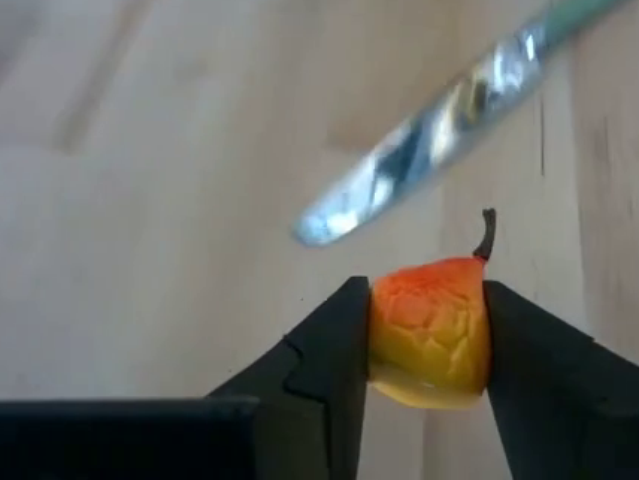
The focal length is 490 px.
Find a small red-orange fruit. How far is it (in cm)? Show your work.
Position in the image: (430, 334)
Endpoints: (371, 306), (487, 310)
Size in pixels = √((487 - 371)² + (310 - 306)²) = 116 px
True size ≈ 2.2 cm
Distance = focal length · true size / size in pixels = 490 · 2.2 / 116 = 9.3 cm
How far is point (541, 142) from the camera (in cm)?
17.4
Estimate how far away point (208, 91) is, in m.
0.18
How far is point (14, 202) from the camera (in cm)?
16.0
